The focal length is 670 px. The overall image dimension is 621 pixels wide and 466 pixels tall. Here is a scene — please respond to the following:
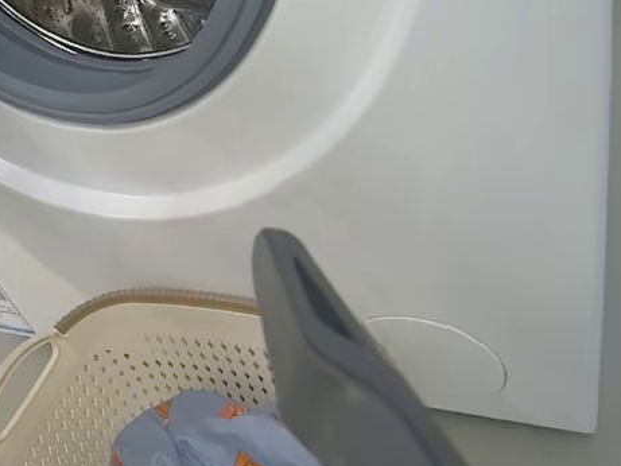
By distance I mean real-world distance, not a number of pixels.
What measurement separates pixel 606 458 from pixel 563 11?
1.135 feet

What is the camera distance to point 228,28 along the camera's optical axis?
0.367 meters

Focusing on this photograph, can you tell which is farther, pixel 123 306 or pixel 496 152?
pixel 123 306

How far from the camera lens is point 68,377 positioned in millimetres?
526

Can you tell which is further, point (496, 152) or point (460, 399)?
point (460, 399)

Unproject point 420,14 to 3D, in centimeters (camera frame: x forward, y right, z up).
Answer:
(32.0, 5.0, 10.0)

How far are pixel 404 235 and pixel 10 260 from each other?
14.45 inches

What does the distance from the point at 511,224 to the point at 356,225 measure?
8.3cm

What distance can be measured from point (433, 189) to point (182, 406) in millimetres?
256

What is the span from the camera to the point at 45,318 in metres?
0.656

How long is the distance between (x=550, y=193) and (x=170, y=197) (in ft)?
0.774

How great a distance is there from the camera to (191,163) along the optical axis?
0.456m

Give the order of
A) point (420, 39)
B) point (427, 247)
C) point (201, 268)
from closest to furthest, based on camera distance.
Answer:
point (420, 39) < point (427, 247) < point (201, 268)

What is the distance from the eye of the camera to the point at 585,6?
0.302 metres

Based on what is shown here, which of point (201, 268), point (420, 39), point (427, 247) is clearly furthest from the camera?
point (201, 268)

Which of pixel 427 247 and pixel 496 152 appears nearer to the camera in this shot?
pixel 496 152

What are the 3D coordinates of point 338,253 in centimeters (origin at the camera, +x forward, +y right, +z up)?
(45.6, 1.6, -1.3)

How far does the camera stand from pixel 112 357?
559 millimetres

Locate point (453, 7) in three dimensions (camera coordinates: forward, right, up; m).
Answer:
(0.314, 0.062, 0.100)

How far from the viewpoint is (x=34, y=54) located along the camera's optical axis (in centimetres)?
44.4

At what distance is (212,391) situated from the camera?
0.531m

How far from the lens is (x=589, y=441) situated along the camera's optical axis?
54.9 cm

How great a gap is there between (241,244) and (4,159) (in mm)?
205
